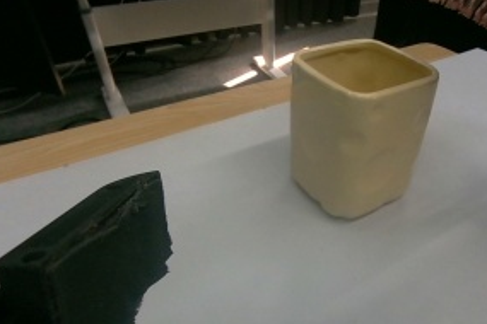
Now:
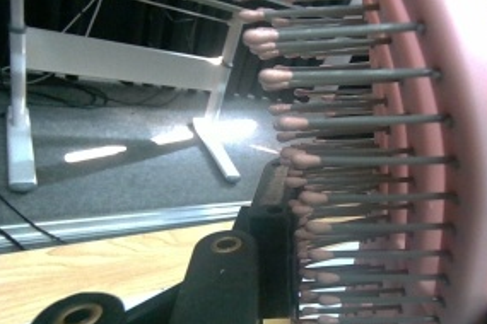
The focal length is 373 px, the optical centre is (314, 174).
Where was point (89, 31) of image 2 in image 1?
out of view
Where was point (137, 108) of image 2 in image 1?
[201, 62]
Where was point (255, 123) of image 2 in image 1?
[311, 47]
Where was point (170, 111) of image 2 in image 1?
[230, 58]
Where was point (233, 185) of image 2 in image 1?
hidden
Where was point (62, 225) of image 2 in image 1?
hidden
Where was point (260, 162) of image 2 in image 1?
hidden
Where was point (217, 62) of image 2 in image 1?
out of view
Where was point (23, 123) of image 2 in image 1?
[116, 97]
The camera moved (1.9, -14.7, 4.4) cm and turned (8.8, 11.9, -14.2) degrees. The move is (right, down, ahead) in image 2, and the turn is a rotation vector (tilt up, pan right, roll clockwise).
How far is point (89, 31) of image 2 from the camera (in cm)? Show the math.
Same point in image 1: out of view, so can't triangulate
Estimated depth ≈ 155.3 cm
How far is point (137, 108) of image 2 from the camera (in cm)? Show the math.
Same point in image 1: (201, 62)
Lens distortion: small
Without the rotation = (201, 62) rotated by (-8.8, -11.9, 14.2) degrees = (143, 81)
Parallax in y = 81 - 108 = -27 px
Pixels from centre = 81 - 174 = -93 px
Depth = (focal length * move down - pixels from centre * move ahead) / parallax = (373 * (-14.7) - (-93) * 4.4) / (-27) = (-5483.1 - (-409.2)) / (-27) = -5073.9 / (-27) = 187.9 cm
